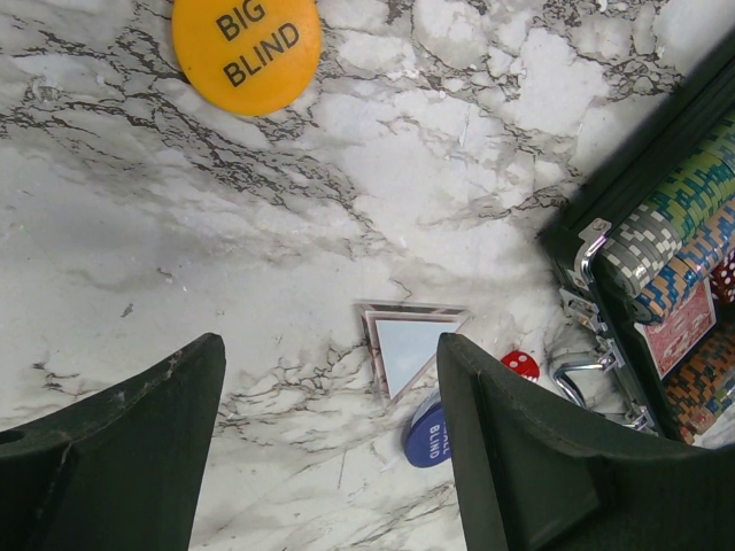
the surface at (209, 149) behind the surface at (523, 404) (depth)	8.1 centimetres
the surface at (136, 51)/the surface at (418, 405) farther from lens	The surface at (418, 405)
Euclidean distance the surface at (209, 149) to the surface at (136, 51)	3.7 centimetres
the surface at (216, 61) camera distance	15.7 centimetres
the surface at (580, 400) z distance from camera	36.5 centimetres
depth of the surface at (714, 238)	27.8 centimetres
